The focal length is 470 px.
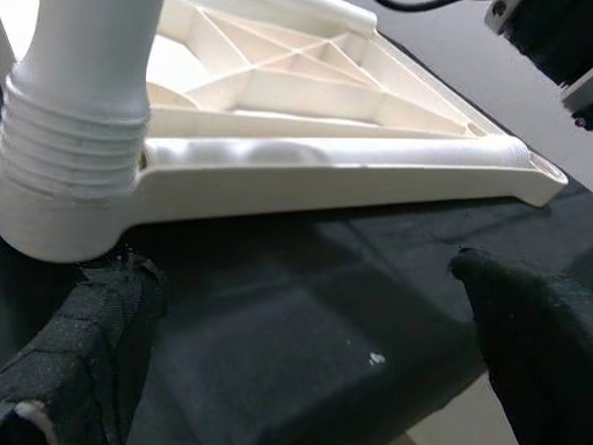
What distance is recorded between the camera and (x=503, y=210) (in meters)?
0.436

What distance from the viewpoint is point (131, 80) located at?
6.29 inches

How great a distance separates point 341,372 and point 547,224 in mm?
338

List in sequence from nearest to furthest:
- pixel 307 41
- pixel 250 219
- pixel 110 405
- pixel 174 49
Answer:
pixel 110 405, pixel 250 219, pixel 174 49, pixel 307 41

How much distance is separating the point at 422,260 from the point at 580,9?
161 mm

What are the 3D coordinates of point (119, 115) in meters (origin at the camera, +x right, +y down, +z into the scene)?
(-0.061, -0.037, 0.161)

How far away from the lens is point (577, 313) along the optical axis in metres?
0.072

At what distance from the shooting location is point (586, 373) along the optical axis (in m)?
0.067

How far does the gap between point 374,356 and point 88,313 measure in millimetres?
175

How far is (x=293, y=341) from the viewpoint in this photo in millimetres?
208

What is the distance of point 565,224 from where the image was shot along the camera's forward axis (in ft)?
1.578

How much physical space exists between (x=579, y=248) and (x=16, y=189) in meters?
0.462

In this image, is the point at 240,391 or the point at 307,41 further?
the point at 307,41

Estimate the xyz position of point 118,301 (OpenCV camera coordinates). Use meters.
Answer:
(-0.029, 0.013, 0.076)

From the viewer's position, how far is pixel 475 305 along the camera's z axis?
0.097 m

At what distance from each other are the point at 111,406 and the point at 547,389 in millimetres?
68

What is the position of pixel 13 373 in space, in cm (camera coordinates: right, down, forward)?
(-3.7, 2.0, 5.9)

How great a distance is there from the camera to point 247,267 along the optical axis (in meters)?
0.231

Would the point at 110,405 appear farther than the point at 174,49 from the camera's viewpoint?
No

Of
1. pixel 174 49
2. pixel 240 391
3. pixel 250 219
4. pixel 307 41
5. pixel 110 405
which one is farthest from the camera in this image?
pixel 307 41

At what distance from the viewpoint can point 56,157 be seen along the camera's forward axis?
160mm

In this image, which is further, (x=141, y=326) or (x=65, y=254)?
(x=65, y=254)

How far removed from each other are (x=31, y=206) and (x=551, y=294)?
168mm
